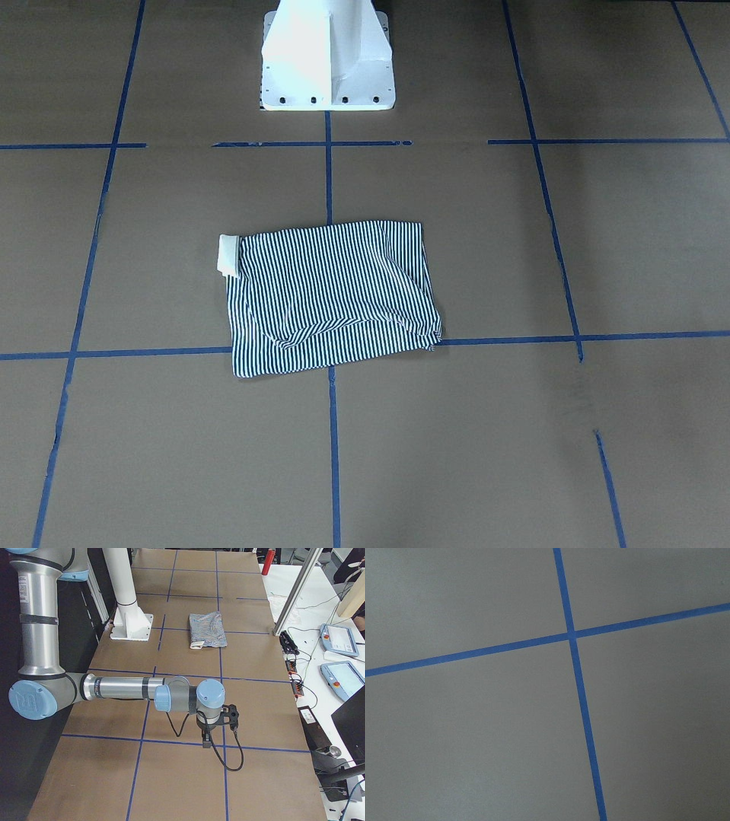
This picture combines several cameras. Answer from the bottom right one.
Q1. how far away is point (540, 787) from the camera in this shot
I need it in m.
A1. 0.376 m

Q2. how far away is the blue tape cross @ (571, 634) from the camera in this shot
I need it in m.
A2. 0.367 m

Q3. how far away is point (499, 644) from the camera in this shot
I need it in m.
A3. 0.375 m

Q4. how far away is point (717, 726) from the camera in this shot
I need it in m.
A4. 0.354 m

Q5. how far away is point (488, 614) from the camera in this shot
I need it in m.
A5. 0.375 m

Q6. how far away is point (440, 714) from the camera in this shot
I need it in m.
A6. 0.385 m

